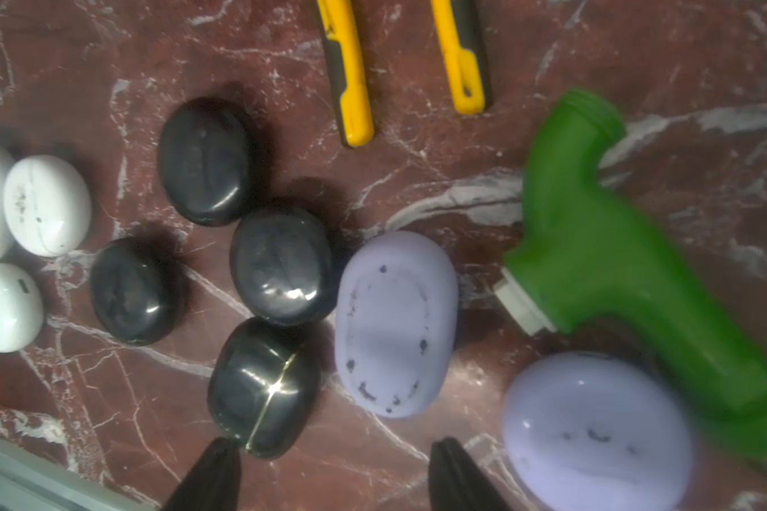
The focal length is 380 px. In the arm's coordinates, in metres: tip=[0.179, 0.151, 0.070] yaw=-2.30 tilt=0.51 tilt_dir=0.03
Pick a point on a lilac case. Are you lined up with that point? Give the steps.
Lilac case: pixel (394, 322)
Where the gripper would land: (374, 386)
Gap right in the picture ~ 0.007 m
Gap up in the picture ~ 0.022 m
Picture right, in the arm's axes = (cos(yaw), sin(yaw)) = (cos(-2.30), sin(-2.30)) = (-0.666, -0.746)
Picture up, in the arm's axes = (-sin(yaw), cos(yaw)) = (0.746, -0.666)
Move = gap right * picture right + gap up * picture up = 0.007 * (-0.666, -0.746) + 0.022 * (0.746, -0.666) = (0.012, -0.020) m
Goal = tip + move = (0.179, 0.151) + (0.012, -0.020) = (0.191, 0.131) m
Distance to move = sqrt(0.012**2 + (-0.020)**2) = 0.023 m
Lined up (within 0.02 m)? 0.023 >= 0.02, so no
